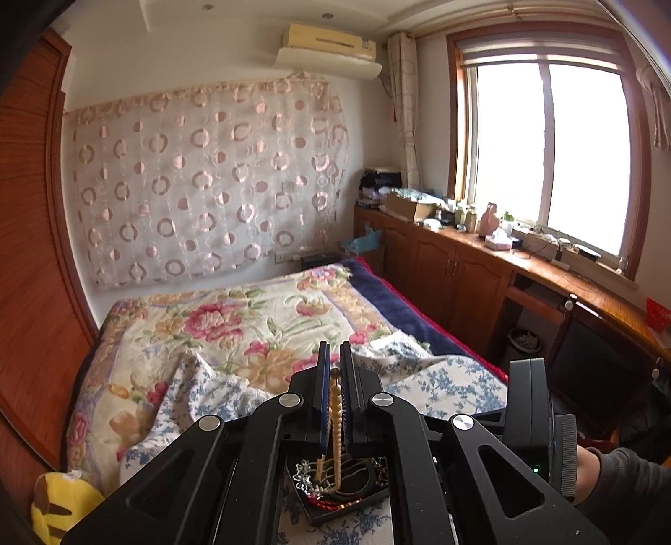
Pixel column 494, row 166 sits 151 centimetres from the camera.
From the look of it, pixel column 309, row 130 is 178 centimetres from the camera.
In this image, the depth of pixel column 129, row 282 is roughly 156 centimetres.
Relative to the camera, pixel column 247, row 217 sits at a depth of 188 centimetres.
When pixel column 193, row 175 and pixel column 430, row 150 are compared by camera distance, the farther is pixel column 430, row 150.
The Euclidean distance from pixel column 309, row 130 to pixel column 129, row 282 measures 187 centimetres.
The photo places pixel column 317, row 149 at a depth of 187 centimetres.
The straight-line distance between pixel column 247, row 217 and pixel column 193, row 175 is 55 centimetres.
